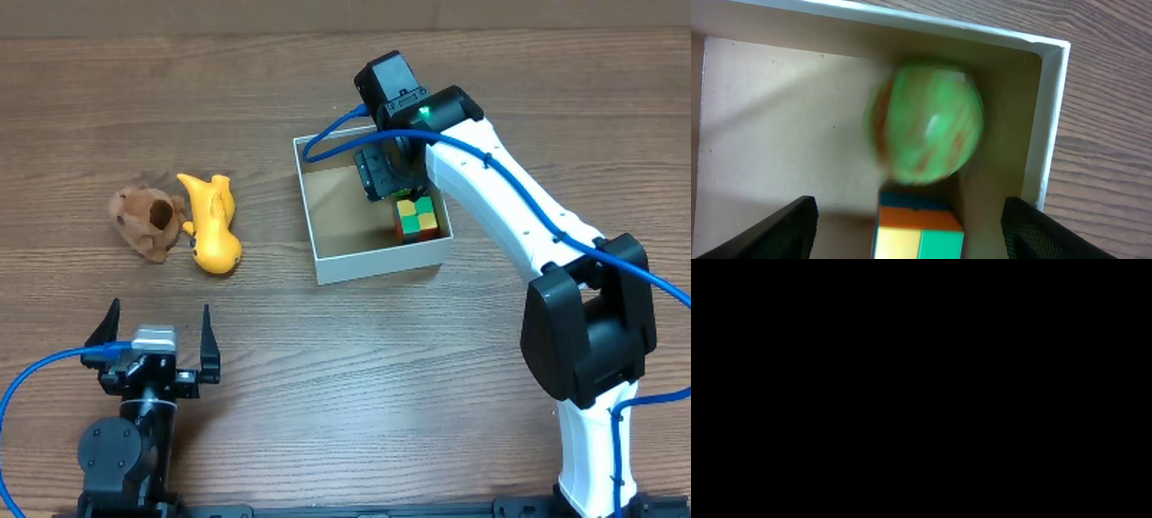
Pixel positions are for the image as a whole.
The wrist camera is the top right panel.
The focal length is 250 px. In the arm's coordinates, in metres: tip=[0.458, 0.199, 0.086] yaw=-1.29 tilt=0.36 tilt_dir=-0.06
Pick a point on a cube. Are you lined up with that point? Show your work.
Cube: pixel (919, 226)
Spot straight below the gripper: (890, 156)
Error right in the picture: about 0.013 m
Error up in the picture: about -0.029 m
Picture right, in the arm's axes = (cos(yaw), sin(yaw)) = (cos(-1.29), sin(-1.29)) = (0.277, -0.961)
Picture up, in the arm's axes = (-sin(yaw), cos(yaw)) = (0.961, 0.277)
Move = error right * picture right + error up * picture up = 0.013 * (0.277, -0.961) + (-0.029) * (0.961, 0.277) = (-0.024, -0.021) m
Goal = tip + move = (0.458, 0.199) + (-0.024, -0.021) = (0.434, 0.178) m
Length of the move = sqrt((-0.024)^2 + (-0.021)^2) = 0.032 m
Lined up (within 0.02 m)? 0.032 >= 0.02, so no
